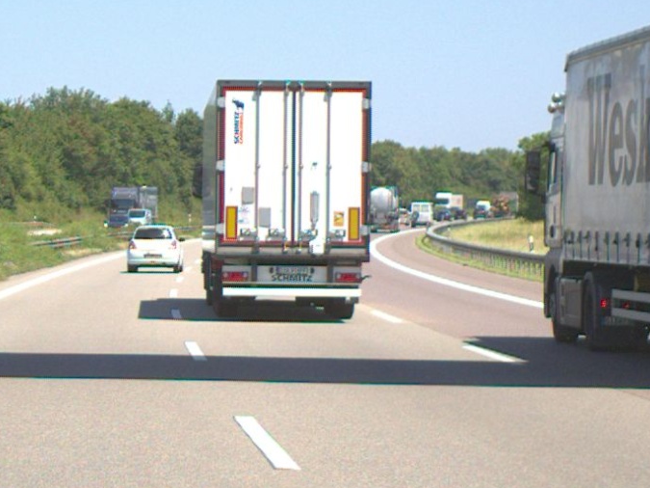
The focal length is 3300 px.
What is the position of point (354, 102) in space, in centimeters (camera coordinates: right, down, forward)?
(49, -230, 5444)

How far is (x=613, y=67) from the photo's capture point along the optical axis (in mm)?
44934

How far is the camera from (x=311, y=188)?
5442cm

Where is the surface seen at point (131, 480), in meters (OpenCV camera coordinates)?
(-1.15, 1.40, 19.70)

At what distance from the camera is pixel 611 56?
147ft

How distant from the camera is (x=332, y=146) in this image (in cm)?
5442

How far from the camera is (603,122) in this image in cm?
4568

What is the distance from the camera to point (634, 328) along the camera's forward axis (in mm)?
42914

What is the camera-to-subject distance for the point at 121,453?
22.1 m

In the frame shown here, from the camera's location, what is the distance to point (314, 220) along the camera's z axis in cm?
5446

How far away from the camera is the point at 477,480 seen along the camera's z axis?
795 inches

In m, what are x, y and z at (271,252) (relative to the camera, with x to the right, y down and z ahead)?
(-0.91, 0.14, 56.19)
